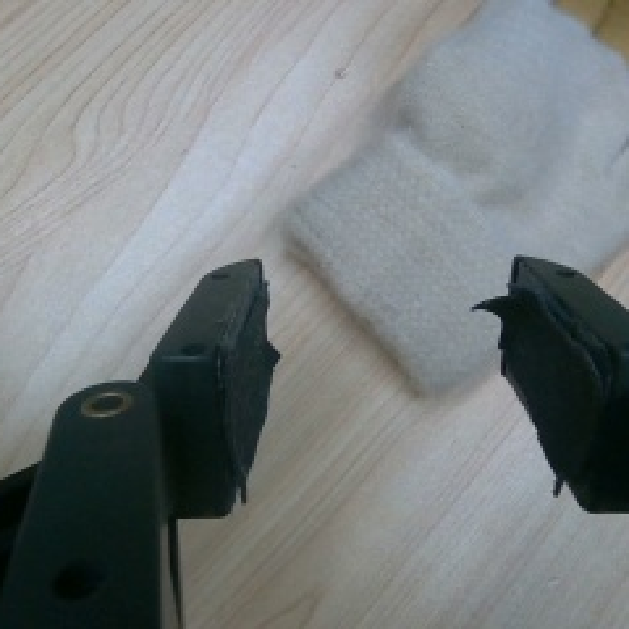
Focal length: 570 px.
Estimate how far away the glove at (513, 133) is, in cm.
19.4
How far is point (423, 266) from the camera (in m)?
0.17
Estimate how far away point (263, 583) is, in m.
0.16
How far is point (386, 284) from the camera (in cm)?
17.3
